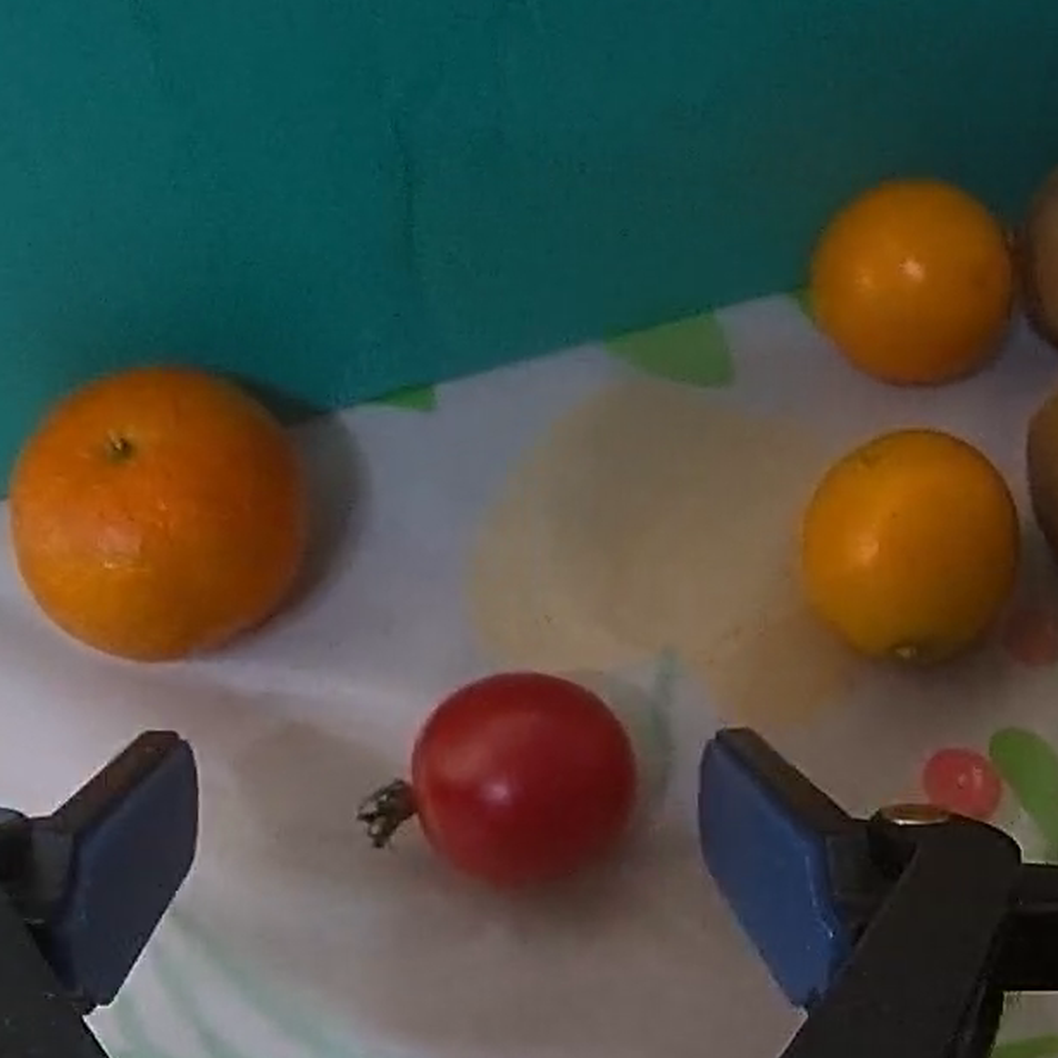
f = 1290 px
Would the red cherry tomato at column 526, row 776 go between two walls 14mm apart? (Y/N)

N

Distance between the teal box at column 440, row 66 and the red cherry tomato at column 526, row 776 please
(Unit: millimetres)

Looks like 93mm.

